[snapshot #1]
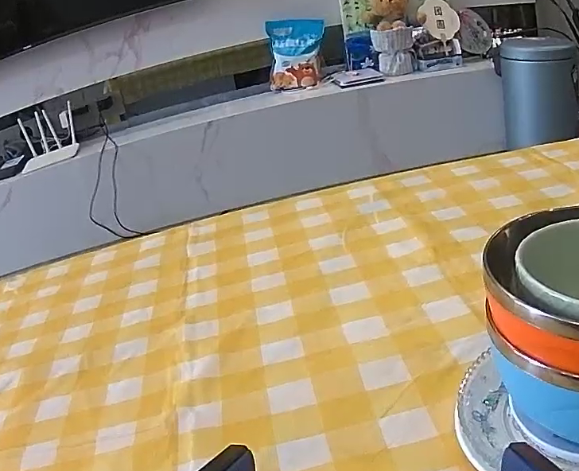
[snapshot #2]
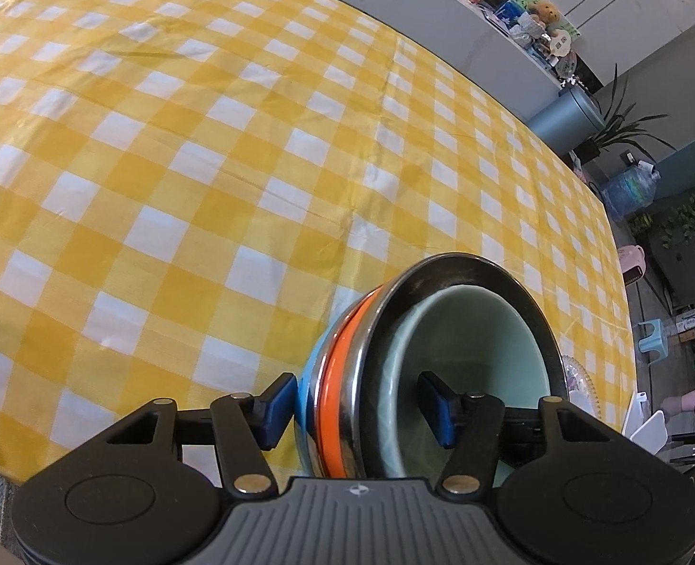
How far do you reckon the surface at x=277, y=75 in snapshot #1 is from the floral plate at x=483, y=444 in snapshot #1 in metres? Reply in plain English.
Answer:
Roughly 1.76 m in a straight line.
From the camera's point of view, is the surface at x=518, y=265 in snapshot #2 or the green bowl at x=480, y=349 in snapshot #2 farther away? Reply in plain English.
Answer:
The surface at x=518, y=265 in snapshot #2.
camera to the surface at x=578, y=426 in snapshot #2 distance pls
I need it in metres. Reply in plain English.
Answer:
Somewhere near 0.07 m.
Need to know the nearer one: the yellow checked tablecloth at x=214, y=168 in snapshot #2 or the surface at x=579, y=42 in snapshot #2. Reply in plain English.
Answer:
The yellow checked tablecloth at x=214, y=168 in snapshot #2.
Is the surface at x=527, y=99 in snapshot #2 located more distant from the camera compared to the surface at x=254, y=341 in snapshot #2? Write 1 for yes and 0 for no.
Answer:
1
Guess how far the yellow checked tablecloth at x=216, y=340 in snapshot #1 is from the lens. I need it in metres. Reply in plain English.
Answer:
Its depth is about 0.45 m.
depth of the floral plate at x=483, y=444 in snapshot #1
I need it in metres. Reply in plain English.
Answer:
Approximately 0.28 m.
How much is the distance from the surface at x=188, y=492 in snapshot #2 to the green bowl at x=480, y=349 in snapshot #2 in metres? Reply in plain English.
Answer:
Around 0.13 m, point to point.
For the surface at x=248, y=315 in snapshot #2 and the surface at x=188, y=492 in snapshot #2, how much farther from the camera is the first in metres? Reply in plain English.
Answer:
Around 0.13 m, I think.
